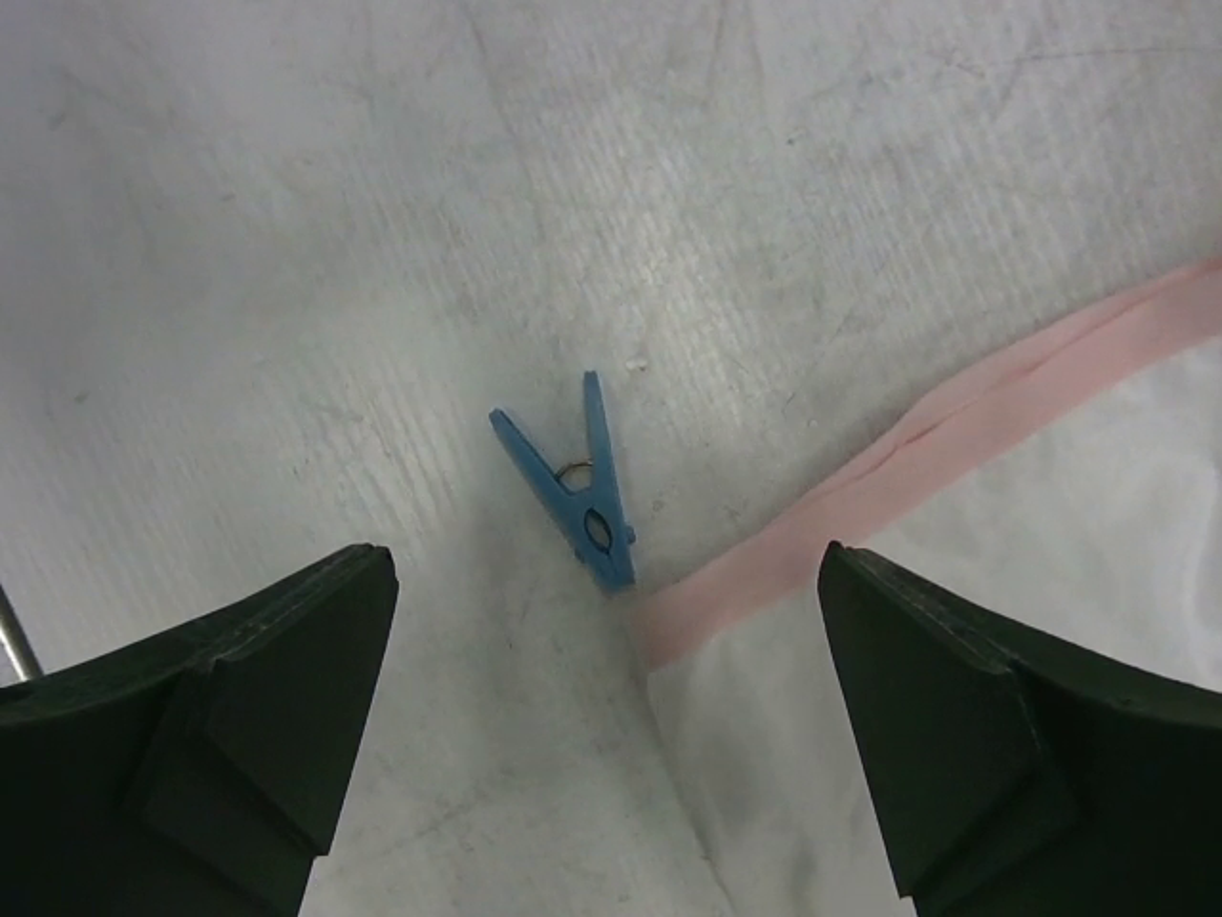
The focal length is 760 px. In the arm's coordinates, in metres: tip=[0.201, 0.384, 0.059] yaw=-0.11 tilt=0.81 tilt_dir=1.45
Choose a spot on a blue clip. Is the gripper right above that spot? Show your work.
Blue clip: pixel (587, 514)
Spot straight below the gripper: (593, 519)
Error right in the image ≈ -0.001 m
Error up in the image ≈ 0.002 m
Image right, in the arm's axes = (cos(yaw), sin(yaw)) = (cos(-0.11), sin(-0.11)) = (0.994, -0.110)
Image up, in the arm's axes = (-sin(yaw), cos(yaw)) = (0.110, 0.994)
Move = error right × image right + error up × image up = -0.001 × (0.994, -0.110) + 0.002 × (0.110, 0.994) = (-0.001, 0.002) m
New position = tip + move = (0.201, 0.384) + (-0.001, 0.002) = (0.200, 0.386) m
Distance to move = √((-0.001)² + 0.002²) = 0.002 m
Lined up (within 0.02 m)? 0.002 < 0.02, so yes
